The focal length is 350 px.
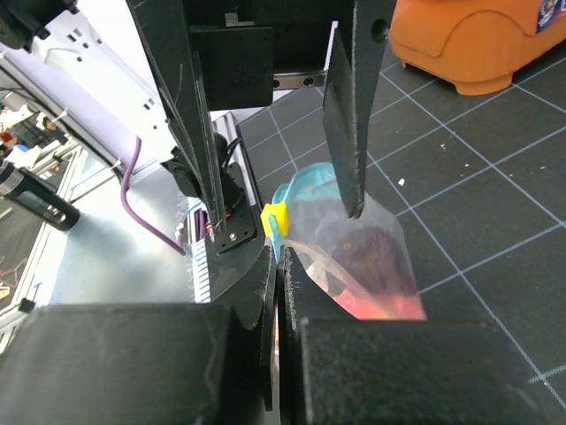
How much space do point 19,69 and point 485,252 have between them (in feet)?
2.73

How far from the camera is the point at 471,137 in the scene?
0.45 meters

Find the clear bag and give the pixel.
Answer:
(380, 248)

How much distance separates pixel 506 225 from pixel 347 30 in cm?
31.7

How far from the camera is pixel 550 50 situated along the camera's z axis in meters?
0.48

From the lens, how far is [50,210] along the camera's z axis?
771 millimetres

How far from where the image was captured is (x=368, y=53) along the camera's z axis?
5.63 inches

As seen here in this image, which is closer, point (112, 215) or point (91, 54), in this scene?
point (91, 54)

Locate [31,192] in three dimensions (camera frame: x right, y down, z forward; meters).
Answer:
(-0.538, -0.041, 0.728)

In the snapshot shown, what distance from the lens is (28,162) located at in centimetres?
129.7

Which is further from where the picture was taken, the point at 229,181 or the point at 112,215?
the point at 112,215

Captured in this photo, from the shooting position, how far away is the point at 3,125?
4.088 feet

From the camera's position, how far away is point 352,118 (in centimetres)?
15.0

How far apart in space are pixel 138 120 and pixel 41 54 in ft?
0.39

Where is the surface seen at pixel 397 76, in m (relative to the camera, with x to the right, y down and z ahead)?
(0.199, -0.238, 0.607)

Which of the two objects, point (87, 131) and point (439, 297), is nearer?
point (439, 297)

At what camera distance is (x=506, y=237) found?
356 mm

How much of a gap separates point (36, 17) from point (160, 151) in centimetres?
18.7
